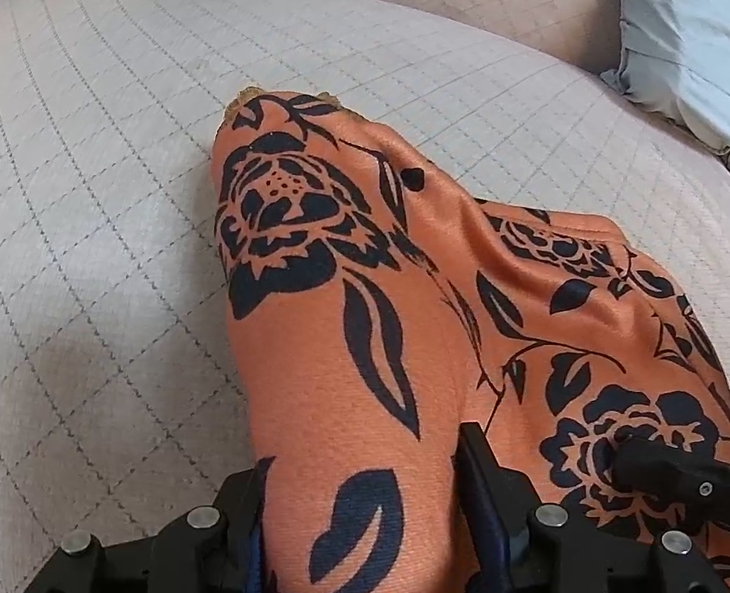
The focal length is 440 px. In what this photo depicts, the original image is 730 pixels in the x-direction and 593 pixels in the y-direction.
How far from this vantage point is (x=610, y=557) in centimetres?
6.0

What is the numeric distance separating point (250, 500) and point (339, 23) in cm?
39.8

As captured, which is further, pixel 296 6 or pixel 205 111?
pixel 296 6

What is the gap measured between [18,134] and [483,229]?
0.964 ft

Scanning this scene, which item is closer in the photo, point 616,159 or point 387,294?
point 387,294

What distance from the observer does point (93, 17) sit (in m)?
0.268

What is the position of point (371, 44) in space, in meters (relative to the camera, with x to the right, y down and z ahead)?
(0.005, -0.225, 0.342)

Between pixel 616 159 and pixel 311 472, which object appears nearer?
pixel 311 472

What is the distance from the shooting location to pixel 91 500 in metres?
0.141

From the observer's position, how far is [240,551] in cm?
7.0

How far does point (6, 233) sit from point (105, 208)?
6.4cm

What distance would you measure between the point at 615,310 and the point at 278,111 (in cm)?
19.0

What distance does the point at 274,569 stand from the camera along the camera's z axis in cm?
7.3

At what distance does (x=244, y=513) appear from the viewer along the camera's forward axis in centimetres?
7.9

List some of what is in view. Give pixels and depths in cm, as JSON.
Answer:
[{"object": "quilted sofa seat", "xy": [19, 190], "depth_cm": 18.8}]

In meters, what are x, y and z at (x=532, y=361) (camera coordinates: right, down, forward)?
(0.077, 0.029, 0.188)

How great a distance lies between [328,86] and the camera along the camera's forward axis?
0.970 ft

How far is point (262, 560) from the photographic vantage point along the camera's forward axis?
0.075 m
